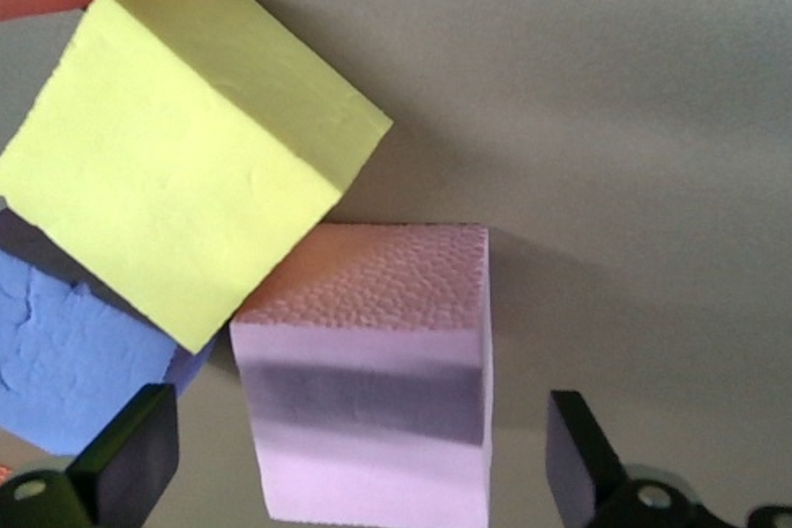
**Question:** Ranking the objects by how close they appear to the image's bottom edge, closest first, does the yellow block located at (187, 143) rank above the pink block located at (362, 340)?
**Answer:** No

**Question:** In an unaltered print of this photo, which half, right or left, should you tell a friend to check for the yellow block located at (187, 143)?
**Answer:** Left

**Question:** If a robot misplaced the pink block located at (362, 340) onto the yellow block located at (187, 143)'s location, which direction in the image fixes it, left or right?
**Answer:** Right

